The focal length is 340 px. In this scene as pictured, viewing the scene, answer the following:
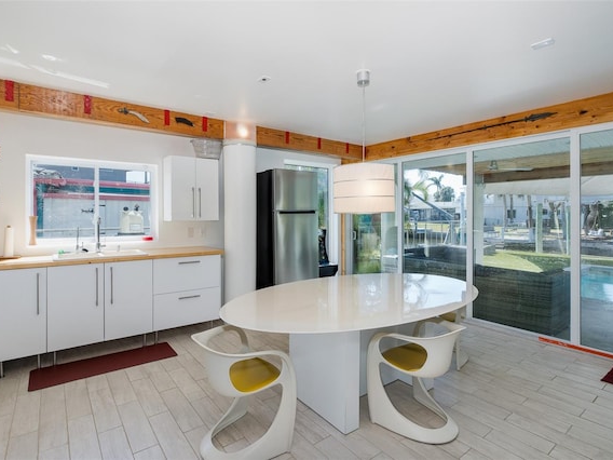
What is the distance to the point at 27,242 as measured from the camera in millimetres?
3188

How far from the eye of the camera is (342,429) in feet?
6.59

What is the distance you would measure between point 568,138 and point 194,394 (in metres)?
4.12

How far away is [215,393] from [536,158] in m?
3.86

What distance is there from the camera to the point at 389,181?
97.5 inches

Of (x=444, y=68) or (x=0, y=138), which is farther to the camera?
(x=0, y=138)

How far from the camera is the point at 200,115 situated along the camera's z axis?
376 cm

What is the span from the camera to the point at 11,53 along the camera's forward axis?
239 centimetres

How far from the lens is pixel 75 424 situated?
2128 millimetres

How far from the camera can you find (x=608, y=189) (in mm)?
3045

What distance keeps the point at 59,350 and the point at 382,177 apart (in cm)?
325

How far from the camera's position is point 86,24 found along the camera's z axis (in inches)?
79.8

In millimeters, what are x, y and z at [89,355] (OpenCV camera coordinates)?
(-2030, 1175, 3185)

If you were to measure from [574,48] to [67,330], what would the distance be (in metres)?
4.46

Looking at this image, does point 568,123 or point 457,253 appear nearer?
point 568,123

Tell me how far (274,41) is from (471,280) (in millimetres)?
3453

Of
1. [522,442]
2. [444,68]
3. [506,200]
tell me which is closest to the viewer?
[522,442]

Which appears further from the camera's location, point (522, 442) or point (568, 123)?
point (568, 123)

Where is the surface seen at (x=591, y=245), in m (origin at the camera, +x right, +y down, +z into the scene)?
(2.73, 0.15, 3.15)

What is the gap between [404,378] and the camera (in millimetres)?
2616

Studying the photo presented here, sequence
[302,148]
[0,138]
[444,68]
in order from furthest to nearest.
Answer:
[302,148] → [0,138] → [444,68]

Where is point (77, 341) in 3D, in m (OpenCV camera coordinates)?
(-2.03, 0.99, 3.02)

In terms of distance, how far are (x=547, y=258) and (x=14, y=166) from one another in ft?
17.3
